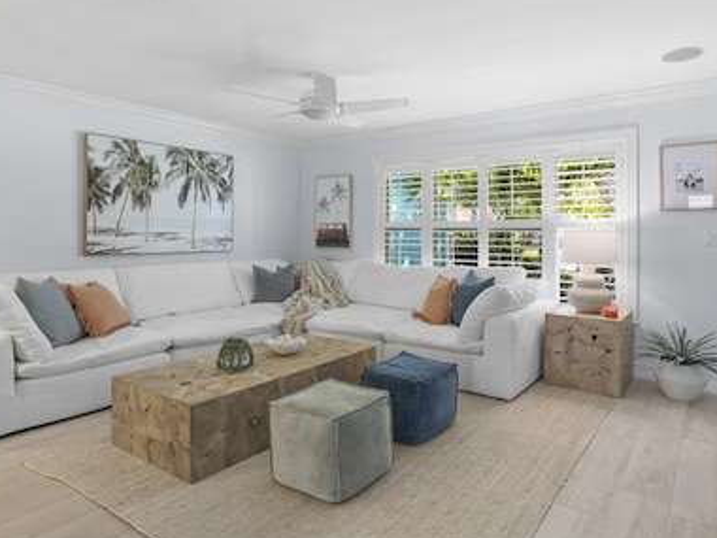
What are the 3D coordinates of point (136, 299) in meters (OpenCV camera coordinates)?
(-1.78, 0.23, 4.37)

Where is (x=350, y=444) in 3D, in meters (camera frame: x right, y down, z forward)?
(-0.01, 0.77, 2.21)

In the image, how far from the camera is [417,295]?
455cm

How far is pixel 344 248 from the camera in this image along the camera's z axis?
5.66 metres

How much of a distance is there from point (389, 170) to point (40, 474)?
378 cm

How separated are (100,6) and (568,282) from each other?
373 centimetres

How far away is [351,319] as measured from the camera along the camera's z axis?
14.0ft

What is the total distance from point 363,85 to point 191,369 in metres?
2.28

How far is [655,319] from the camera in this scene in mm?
3523

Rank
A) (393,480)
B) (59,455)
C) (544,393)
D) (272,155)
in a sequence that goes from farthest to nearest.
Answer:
(272,155) → (544,393) → (59,455) → (393,480)

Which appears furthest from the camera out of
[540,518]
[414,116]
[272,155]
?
[272,155]

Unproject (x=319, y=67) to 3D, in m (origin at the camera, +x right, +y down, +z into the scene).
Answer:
(-0.24, -1.37, 3.26)

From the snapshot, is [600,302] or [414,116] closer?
[600,302]

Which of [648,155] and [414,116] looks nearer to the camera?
[648,155]

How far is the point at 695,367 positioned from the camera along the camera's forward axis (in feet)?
10.1

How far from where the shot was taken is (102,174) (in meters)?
4.50

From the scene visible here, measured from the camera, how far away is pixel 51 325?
3519 millimetres

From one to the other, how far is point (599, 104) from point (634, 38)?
4.07 ft

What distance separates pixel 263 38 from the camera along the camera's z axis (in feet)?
9.41

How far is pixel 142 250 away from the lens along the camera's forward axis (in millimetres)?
4797

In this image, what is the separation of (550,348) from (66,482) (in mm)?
3014

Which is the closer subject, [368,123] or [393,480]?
[393,480]

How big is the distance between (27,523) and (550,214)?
3830 mm
